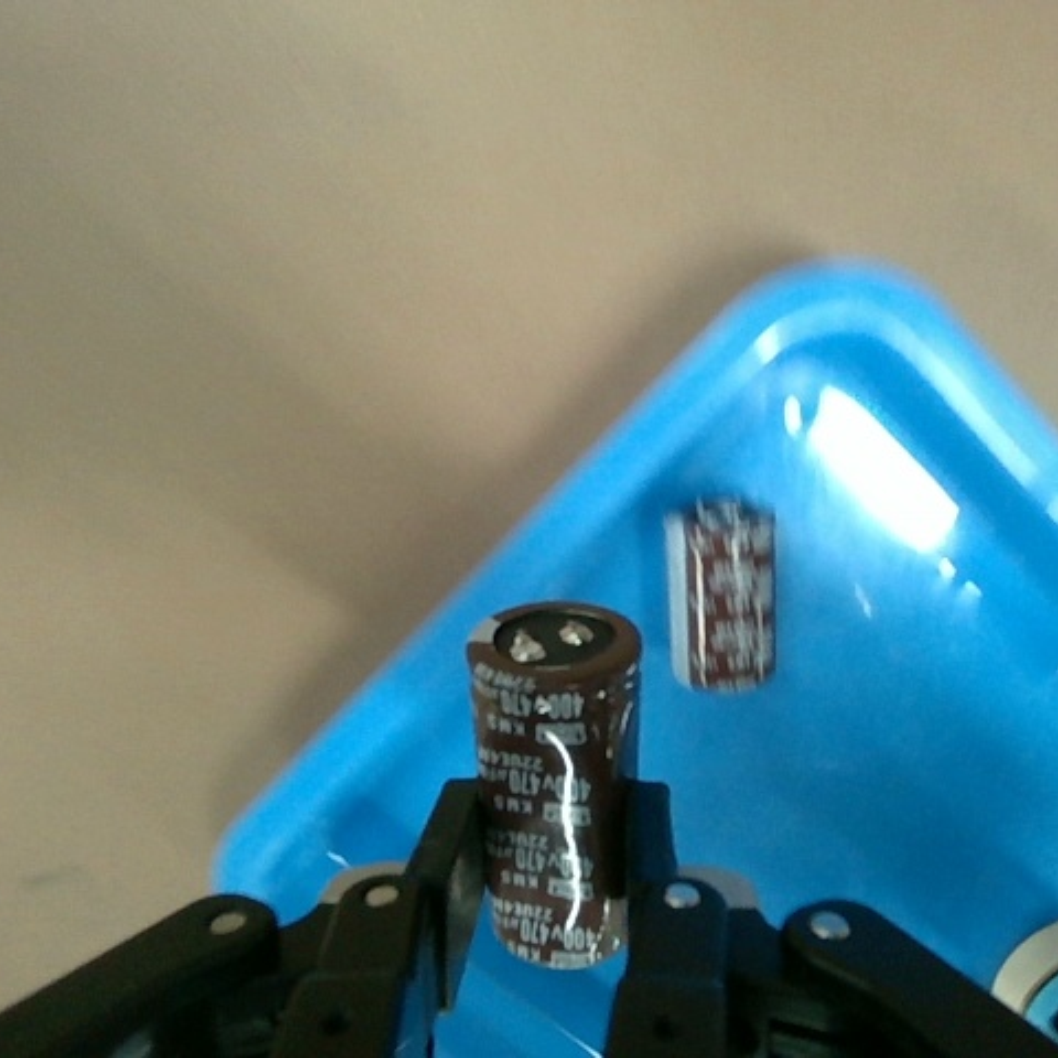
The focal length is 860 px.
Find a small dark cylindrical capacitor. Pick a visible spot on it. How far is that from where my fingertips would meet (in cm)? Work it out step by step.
Where the fingertips would meet: pixel (552, 861), depth ≈ 16.4 cm
Small dark cylindrical capacitor: pixel (552, 666), depth ≈ 13.8 cm
Ahead = object depth - fingertip depth = 13.8 - 16.4 = -2.6 cm
Right of the fingertips ≈ 0.2 cm
Down from the fingertips ≈ -4.2 cm
Straight-line distance = √(ahead² + right² + down²) = √((-2.6)² + 0.2² + (-4.2)²) = 4.9 cm
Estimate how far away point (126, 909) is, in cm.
28.1
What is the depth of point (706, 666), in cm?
22.8
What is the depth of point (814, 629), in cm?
25.5
